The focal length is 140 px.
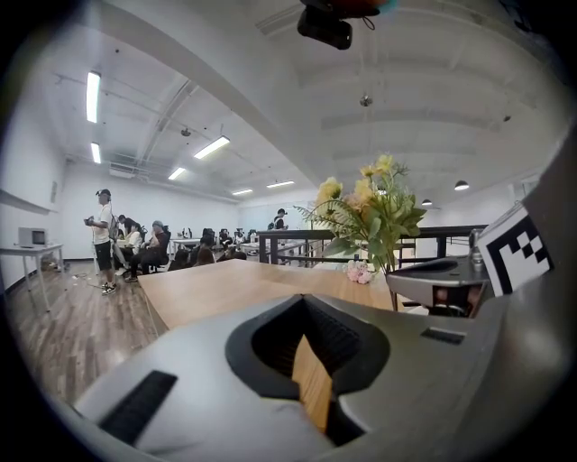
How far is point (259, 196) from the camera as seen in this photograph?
5.451 metres

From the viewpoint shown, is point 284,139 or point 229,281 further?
point 284,139

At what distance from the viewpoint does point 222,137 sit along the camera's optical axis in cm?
202.5

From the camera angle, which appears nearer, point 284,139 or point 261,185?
point 284,139

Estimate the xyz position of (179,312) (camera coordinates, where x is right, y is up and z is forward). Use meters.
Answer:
(-0.350, -0.255, 0.304)

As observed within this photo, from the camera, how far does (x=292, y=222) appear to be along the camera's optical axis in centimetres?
507.4

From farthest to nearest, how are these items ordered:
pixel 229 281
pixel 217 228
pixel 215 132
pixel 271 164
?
pixel 217 228, pixel 271 164, pixel 215 132, pixel 229 281

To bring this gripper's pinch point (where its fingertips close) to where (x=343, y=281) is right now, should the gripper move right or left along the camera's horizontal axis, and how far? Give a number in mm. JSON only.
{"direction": "right", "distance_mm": 237}

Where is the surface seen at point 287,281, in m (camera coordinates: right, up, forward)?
(-0.037, -0.267, 0.663)

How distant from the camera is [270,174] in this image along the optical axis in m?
5.122

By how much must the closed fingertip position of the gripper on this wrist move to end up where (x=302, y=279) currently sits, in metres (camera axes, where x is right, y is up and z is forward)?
(0.034, -0.212, 0.587)

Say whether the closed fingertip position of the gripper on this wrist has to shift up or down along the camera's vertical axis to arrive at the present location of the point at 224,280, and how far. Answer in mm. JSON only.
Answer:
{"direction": "down", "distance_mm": 209}

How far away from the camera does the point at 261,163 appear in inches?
174.56

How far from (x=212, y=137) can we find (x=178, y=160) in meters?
1.834

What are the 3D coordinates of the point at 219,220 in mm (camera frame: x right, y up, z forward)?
(-3302, 389, 5551)

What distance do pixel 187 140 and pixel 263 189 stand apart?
3.270 meters

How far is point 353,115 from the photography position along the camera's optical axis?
2315mm

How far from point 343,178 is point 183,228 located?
6.955 meters

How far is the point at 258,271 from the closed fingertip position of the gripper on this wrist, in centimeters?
80.1

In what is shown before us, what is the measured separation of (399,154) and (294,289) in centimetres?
523.3

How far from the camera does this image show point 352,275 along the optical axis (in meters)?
0.623

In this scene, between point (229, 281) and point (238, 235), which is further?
point (238, 235)

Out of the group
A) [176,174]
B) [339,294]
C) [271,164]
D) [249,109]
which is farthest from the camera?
[271,164]

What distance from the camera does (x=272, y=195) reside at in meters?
5.364

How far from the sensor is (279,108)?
4.033 ft

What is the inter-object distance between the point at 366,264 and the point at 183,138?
4.509 metres

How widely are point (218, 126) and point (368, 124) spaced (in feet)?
11.508
